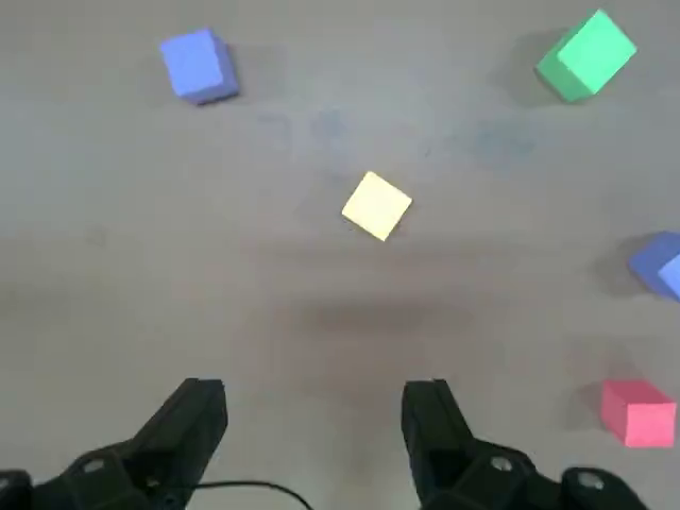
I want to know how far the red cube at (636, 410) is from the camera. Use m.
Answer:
approx. 0.517 metres
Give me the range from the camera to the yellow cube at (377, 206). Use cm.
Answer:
approx. 48.5 centimetres
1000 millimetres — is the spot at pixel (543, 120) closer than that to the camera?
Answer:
yes
